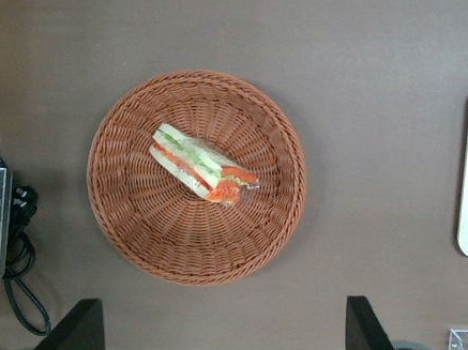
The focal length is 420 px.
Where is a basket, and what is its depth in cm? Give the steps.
Position in the image: (185, 239)
Edge pixels: (87, 177), (305, 177)
Apparent size = 305 - 87 = 218 px
Real size ≈ 29.5 cm
Distance = focal length · real size / apparent size = 420 · 29.5 / 218 = 56.8 cm
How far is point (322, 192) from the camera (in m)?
0.62
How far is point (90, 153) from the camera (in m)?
0.56
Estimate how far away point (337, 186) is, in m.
0.62
